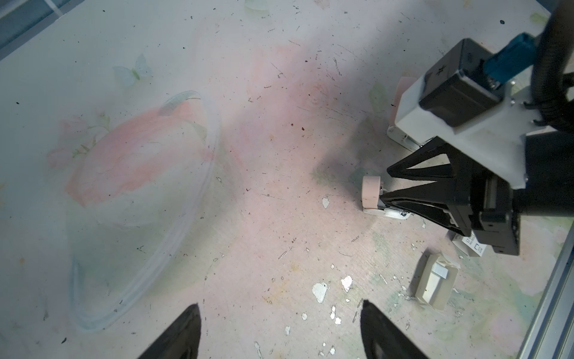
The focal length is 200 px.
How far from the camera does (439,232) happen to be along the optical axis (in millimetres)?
272

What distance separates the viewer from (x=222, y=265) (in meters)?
0.23

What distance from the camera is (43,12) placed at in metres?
0.26

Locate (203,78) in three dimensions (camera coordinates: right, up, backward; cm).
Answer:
(-10.2, 14.4, -26.7)

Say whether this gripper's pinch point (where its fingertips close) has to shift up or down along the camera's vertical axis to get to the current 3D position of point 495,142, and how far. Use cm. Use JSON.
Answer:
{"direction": "up", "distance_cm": 8.1}

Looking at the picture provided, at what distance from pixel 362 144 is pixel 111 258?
1.087 feet

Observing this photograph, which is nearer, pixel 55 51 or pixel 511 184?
pixel 511 184

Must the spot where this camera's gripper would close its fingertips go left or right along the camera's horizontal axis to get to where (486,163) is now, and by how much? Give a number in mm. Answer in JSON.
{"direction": "right", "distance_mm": 133}

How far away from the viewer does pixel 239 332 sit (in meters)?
0.22

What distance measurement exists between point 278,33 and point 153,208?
0.28m

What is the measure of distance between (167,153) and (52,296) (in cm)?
17.9

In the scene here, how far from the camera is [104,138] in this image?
240mm

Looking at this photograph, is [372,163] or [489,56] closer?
[489,56]

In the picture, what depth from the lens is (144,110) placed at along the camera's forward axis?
0.25 metres

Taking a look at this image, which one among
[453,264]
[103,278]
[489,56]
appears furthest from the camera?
[453,264]

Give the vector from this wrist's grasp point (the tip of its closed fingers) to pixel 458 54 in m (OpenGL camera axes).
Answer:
(0.098, 0.123, -0.016)

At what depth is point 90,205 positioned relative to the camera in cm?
22.6

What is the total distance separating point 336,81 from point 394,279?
263 millimetres

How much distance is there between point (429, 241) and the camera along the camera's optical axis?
26.8 cm

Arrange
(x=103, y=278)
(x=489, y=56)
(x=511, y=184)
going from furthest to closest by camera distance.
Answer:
1. (x=103, y=278)
2. (x=511, y=184)
3. (x=489, y=56)

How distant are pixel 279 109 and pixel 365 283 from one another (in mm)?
236

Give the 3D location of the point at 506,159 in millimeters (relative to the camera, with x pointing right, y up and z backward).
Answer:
(141, 21, -125)

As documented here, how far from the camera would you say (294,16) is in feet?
0.98

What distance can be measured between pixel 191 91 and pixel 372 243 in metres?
0.30

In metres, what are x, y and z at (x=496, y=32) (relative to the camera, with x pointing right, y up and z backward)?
(0.368, 0.259, -0.345)

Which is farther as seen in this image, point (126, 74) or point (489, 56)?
point (126, 74)

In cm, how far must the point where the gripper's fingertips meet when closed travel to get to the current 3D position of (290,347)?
17.2
